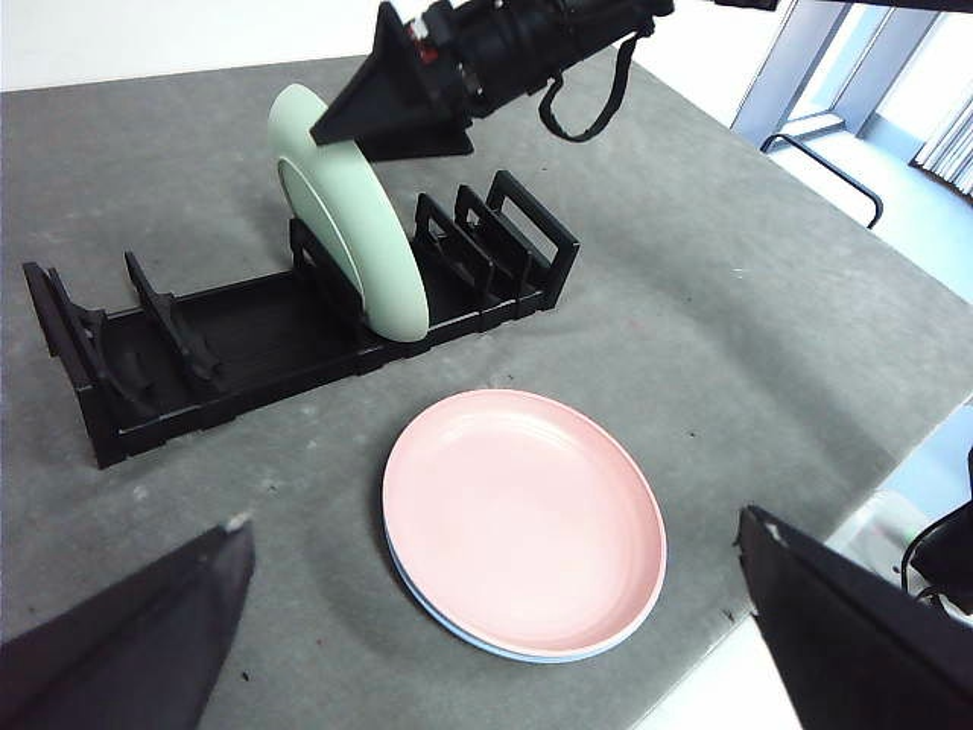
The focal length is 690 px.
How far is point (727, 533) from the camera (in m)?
0.539
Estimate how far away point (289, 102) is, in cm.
44.6
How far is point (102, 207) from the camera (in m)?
0.608
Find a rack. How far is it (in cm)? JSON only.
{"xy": [167, 368], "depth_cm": 50.5}
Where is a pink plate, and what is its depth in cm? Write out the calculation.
Position in the image: (525, 528)
Endpoints: (418, 416), (632, 630)
Apparent size = √((632 − 418)² + (630 − 416)²) = 303 px
True size ≈ 19.9 cm
Distance = focal length × true size ÷ apparent size = 690 × 19.9 ÷ 303 = 45.3 cm
